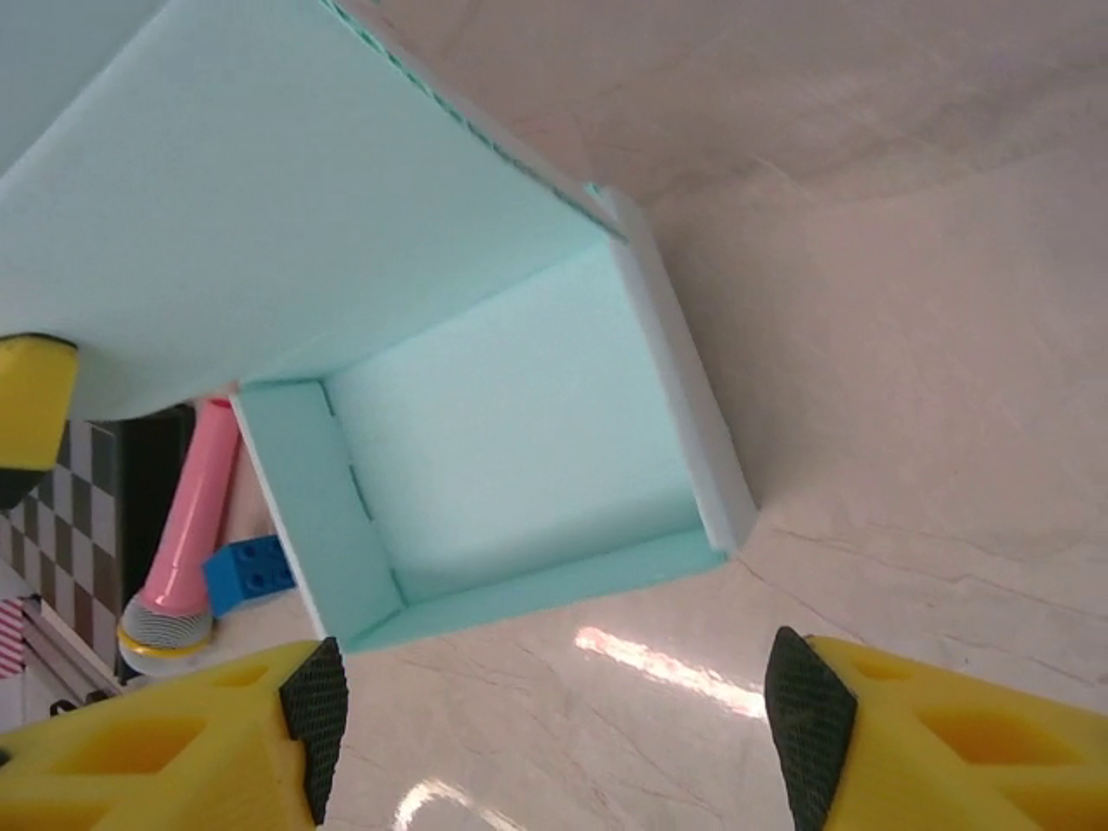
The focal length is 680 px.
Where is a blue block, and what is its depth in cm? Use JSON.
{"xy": [248, 570], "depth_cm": 35.4}
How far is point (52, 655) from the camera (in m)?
0.647
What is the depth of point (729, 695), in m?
0.217
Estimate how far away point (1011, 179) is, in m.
0.164
